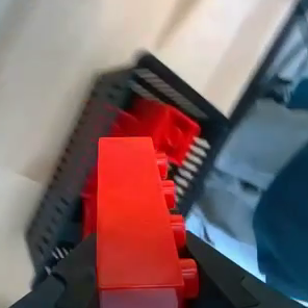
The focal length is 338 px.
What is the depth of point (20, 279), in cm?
26.0
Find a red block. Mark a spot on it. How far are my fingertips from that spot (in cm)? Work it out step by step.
Where the fingertips would meet: at (140, 249), depth ≈ 11.0 cm
Red block: at (132, 239), depth ≈ 8.9 cm
Forward = object depth - fingertip depth = 8.9 - 11.0 = -2.1 cm
Right of the fingertips ≈ -0.4 cm
Down from the fingertips ≈ -0.6 cm
Distance = √(forward² + right² + down²) = √((-2.1)² + (-0.4)² + (-0.6)²) = 2.2 cm
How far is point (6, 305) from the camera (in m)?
0.061
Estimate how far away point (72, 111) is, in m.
0.230
